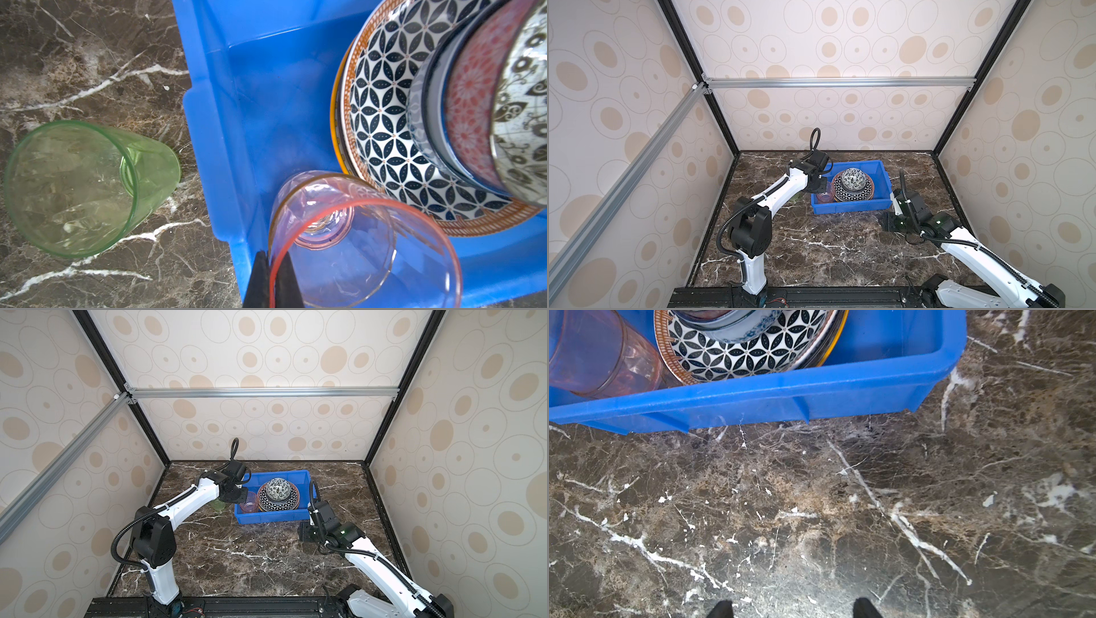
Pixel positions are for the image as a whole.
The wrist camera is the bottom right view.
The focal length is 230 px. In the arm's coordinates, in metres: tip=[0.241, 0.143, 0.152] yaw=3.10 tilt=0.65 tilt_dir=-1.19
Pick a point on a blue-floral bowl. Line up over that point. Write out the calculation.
Blue-floral bowl: pixel (749, 323)
Going straight down, the gripper lands at: (834, 551)
Gap right in the picture ≈ -0.052 m
Gap up in the picture ≈ 0.177 m
Picture right, in the arm's axes = (cos(yaw), sin(yaw)) = (cos(3.10), sin(3.10)) = (-0.999, 0.042)
Picture up, in the arm's axes = (-sin(yaw), cos(yaw)) = (-0.042, -0.999)
Move = gap right * picture right + gap up * picture up = -0.052 * (-0.999, 0.042) + 0.177 * (-0.042, -0.999) = (0.045, -0.179) m
New position = tip + move = (0.241, 0.143) + (0.045, -0.179) = (0.286, -0.036) m
Distance to move = sqrt(0.045^2 + (-0.179)^2) = 0.185 m
Lined up before moving (within 0.02 m)? 0.185 >= 0.02, so no
